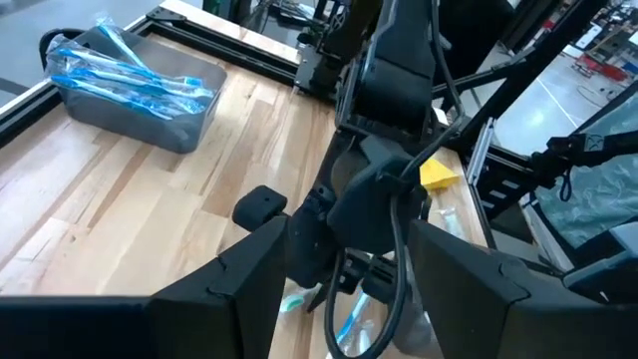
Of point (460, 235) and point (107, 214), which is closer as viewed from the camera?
point (107, 214)

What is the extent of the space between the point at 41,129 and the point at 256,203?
31.5cm

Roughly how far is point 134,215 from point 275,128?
28.7cm

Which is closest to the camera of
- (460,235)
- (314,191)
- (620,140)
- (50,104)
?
(314,191)

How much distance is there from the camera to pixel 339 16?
591mm

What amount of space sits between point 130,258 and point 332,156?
24.9 cm

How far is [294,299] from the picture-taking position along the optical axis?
1.271ft

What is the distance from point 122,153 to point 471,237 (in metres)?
0.585

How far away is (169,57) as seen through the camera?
1.627 feet

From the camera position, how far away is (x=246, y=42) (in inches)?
30.12

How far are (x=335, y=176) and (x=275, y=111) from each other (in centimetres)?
40.5

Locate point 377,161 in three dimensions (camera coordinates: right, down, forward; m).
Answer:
(0.038, -0.015, 0.221)

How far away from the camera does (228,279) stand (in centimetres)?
6.6

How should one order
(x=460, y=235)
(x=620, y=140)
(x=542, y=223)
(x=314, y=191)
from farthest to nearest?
(x=542, y=223), (x=620, y=140), (x=460, y=235), (x=314, y=191)

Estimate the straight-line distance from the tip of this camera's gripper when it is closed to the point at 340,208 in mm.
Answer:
113

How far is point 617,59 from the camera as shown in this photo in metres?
4.027

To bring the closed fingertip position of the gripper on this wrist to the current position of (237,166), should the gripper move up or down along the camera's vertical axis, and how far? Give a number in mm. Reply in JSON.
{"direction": "up", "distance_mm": 44}

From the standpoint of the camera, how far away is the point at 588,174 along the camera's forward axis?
2.163 metres

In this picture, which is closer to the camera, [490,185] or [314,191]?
[314,191]

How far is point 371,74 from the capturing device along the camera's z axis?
0.860 feet

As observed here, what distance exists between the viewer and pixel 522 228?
230.0 centimetres

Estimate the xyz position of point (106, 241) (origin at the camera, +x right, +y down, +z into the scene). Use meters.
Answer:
(-0.237, 0.066, 0.353)

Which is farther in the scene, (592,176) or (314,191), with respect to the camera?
(592,176)

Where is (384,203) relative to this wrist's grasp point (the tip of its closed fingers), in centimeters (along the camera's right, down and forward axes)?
(3.4, -0.4, 11.3)

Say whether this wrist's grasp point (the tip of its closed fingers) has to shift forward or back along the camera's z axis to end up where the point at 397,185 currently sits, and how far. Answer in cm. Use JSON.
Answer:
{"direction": "forward", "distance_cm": 10.9}

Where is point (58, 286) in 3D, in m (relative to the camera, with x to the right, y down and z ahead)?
(-0.254, 0.101, 0.309)

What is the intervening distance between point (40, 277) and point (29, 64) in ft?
6.314
